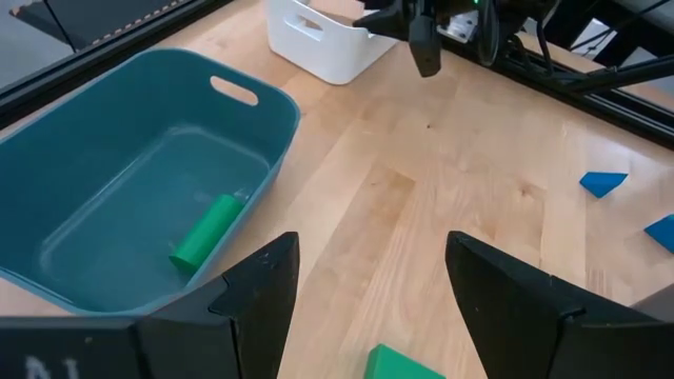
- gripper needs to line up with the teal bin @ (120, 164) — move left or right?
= left
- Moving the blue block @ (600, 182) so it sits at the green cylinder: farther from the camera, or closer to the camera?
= closer
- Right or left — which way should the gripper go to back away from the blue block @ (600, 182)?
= left
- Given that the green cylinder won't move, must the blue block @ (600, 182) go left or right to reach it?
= left
